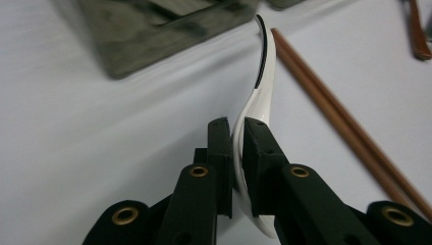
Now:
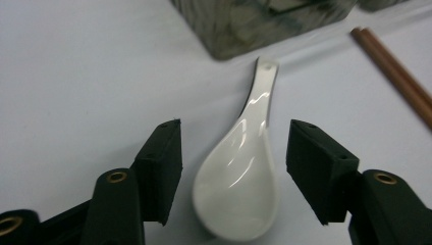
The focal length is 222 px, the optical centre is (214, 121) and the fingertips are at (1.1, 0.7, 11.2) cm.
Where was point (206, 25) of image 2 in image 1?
[91, 42]
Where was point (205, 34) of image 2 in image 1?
[96, 51]
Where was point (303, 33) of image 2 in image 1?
[210, 37]
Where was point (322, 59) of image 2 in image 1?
[231, 64]
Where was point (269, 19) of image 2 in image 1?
[159, 32]
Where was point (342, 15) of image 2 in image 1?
[251, 15]
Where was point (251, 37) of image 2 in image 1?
[145, 51]
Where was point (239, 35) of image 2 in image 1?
[128, 51]
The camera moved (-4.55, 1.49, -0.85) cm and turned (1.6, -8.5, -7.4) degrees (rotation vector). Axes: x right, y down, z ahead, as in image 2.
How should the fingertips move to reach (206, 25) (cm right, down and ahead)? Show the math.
Match in image 1: (91, 42)
Lens distortion: small
With the camera's turn undone = (91, 42) rotated by (-1.6, 8.5, 7.4) degrees = (142, 42)
Parallax in x = 142 - 206 = -64 px
Pixels from centre = 142 - 214 = -72 px
Depth = (focal length * move right - pixels from centre * move ahead) / parallax = (222 * (-4.55) - (-72) * (-0.85)) / (-64) = (-1010.1 - 61.2) / (-64) = -1071.3 / (-64) = 16.7 cm
Right of the camera = (x - centre x) * depth / focal length = (206 - 214) * 16.7 / 222 = -0.6 cm
Down from the camera = (y - centre y) * depth / focal length = (25 - 121) * 16.7 / 222 = -7.2 cm
Offset = (right, down, depth) - fingertips = (-0.6, -7.2, 16.7) - (1.1, 0.7, 11.2) = (-1.7, -7.9, 5.5) cm
Would closing now pinch that exact spot? no
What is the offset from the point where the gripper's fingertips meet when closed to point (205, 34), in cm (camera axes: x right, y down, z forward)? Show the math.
Match in image 1: (96, 51)
Lens distortion: small
With the camera's turn undone = (96, 51) rotated by (-1.6, 8.5, 7.4) degrees = (145, 50)
Parallax in x = 145 - 205 = -60 px
Pixels from centre = 145 - 214 = -69 px
Depth = (focal length * move right - pixels from centre * move ahead) / parallax = (222 * (-4.55) - (-69) * (-0.85)) / (-60) = (-1010.1 - 58.65) / (-60) = -1068.75 / (-60) = 17.8 cm
Right of the camera = (x - centre x) * depth / focal length = (205 - 214) * 17.8 / 222 = -0.7 cm
Down from the camera = (y - centre y) * depth / focal length = (34 - 121) * 17.8 / 222 = -7.0 cm
Offset = (right, down, depth) - fingertips = (-0.7, -7.0, 17.8) - (1.1, 0.7, 11.2) = (-1.8, -7.7, 6.6) cm
Would closing now pinch that exact spot? no
